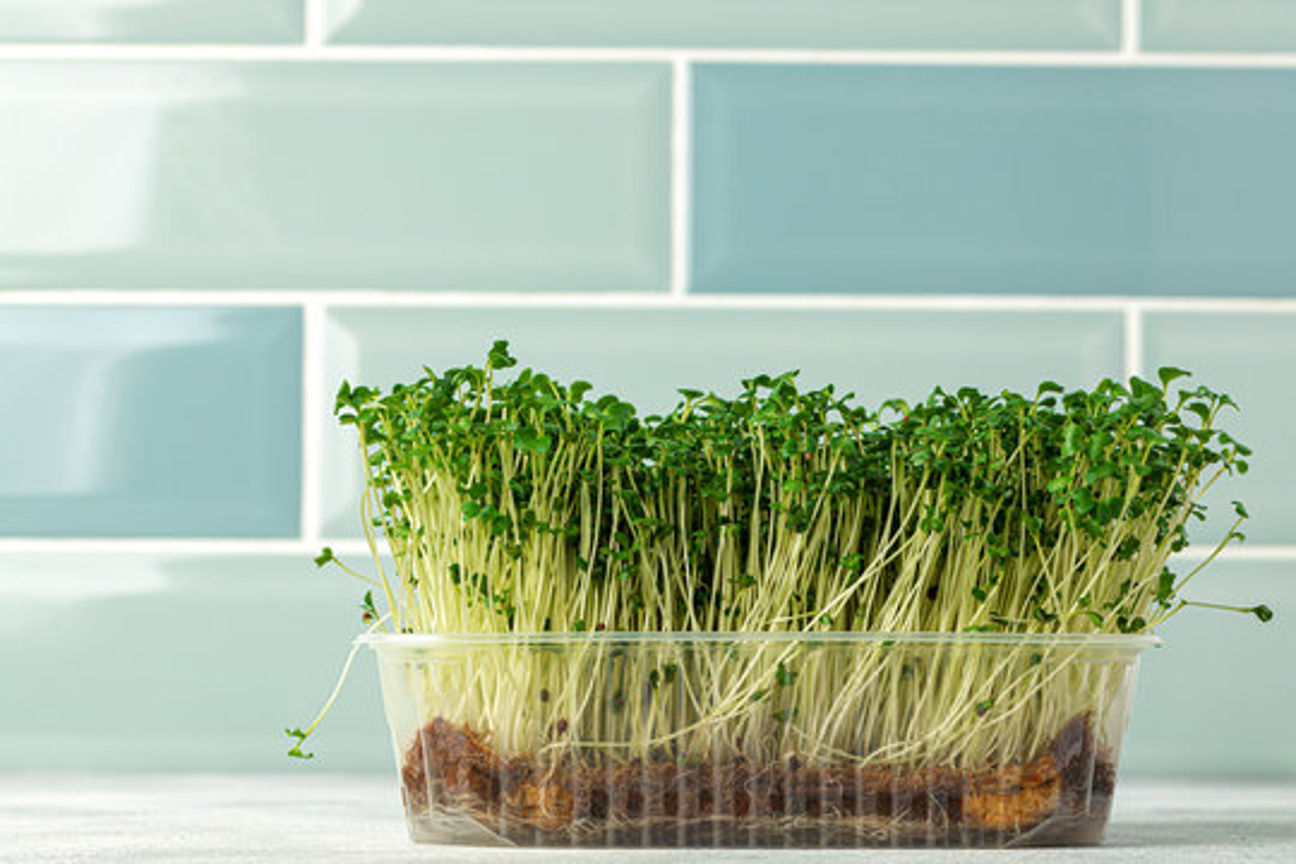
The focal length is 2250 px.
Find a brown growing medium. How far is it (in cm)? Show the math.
Position in the image: (762, 798)
Edge pixels: (406, 793), (1107, 802)
Size in pixels = √((1107 − 406)² + (802 − 793)²) = 701 px
Physical size ≈ 14.7 cm
Distance from the camera = focal length × physical size ÷ size in pixels = 2250 × 14.7 ÷ 701 = 47.2 cm
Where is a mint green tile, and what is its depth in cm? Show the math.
Position in the image: (702, 354)
Edge pixels: (327, 375), (1119, 339)
Size in pixels = √((1119 − 327)² + (375 − 339)²) = 793 px
Physical size ≈ 24.8 cm
Distance from the camera = focal length × physical size ÷ size in pixels = 2250 × 24.8 ÷ 793 = 70.4 cm
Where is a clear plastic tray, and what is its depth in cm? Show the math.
Position in the image: (759, 735)
Edge pixels: (392, 735), (1119, 735)
Size in pixels = 1119 − 392 = 727 px
Physical size ≈ 15.3 cm
Distance from the camera = focal length × physical size ÷ size in pixels = 2250 × 15.3 ÷ 727 = 47.4 cm
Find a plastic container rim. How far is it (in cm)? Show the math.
Position in the image: (759, 639)
Edge pixels: (356, 639), (1162, 639)
Size in pixels = 1162 − 356 = 806 px
Physical size ≈ 17.2 cm
Distance from the camera = focal length × physical size ÷ size in pixels = 2250 × 17.2 ÷ 806 = 48.0 cm
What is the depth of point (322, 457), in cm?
70.4
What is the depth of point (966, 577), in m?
0.488
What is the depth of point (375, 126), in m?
0.711
